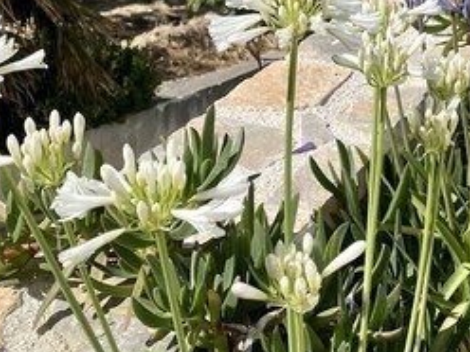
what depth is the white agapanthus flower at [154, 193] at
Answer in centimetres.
118.6 centimetres.
